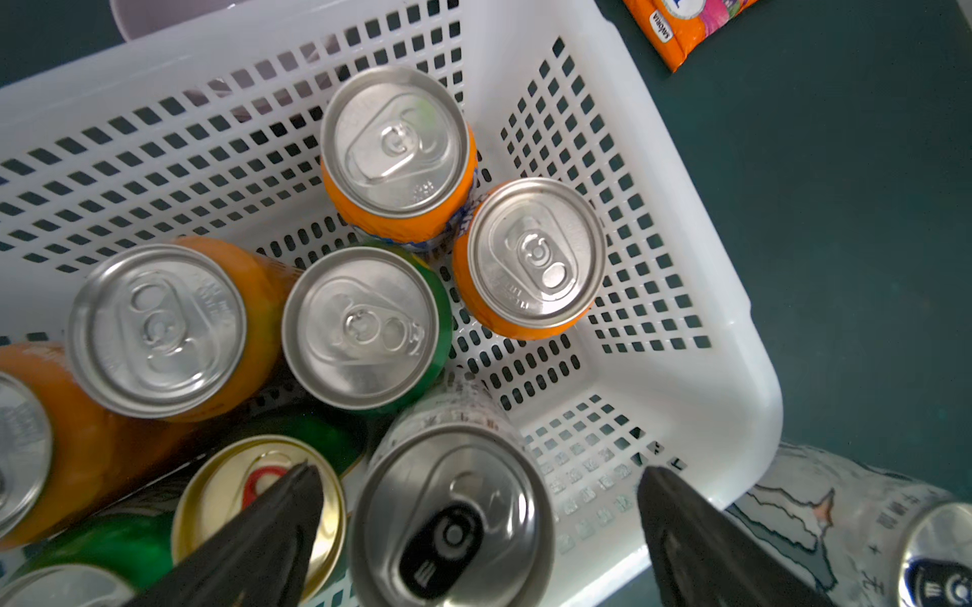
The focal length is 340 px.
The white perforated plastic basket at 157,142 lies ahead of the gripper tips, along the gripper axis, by 11 cm.
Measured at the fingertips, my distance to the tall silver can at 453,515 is 1 cm.
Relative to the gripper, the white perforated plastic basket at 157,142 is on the left.
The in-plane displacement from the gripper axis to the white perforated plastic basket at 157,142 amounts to 15 cm to the left and 8 cm up.
